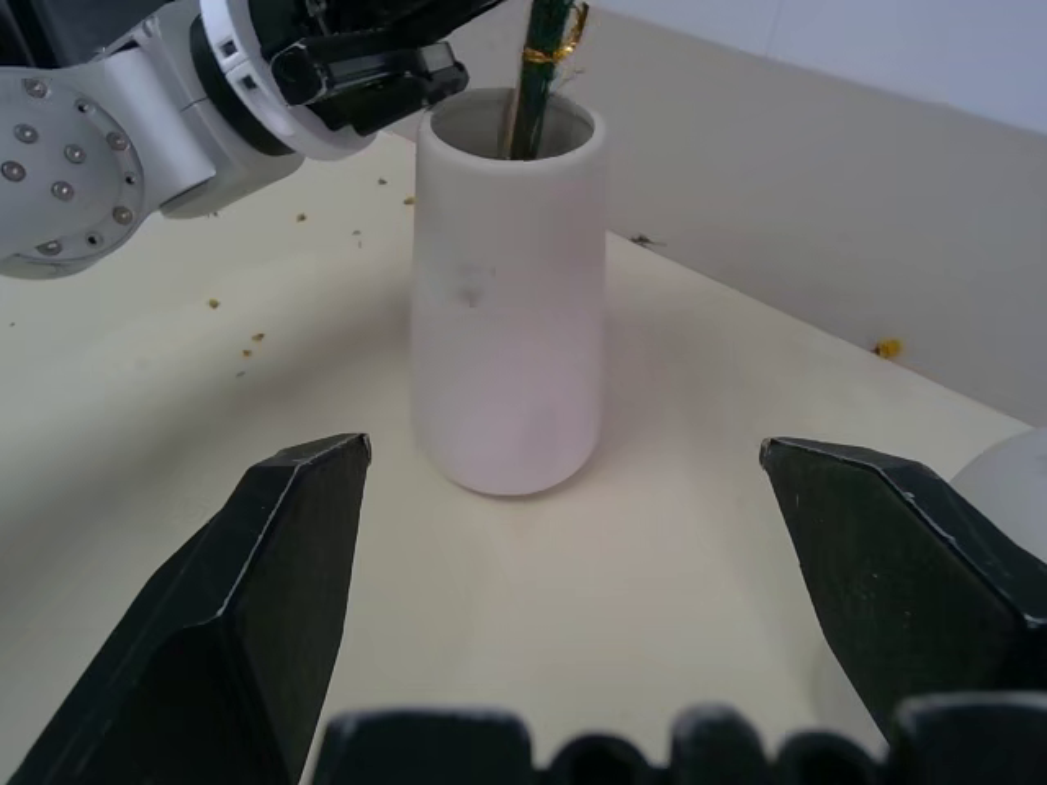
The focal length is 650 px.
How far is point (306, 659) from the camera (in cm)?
7.2
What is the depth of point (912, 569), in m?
0.070
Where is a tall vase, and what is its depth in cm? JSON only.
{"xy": [509, 313], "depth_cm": 20.5}
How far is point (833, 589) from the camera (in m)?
0.084
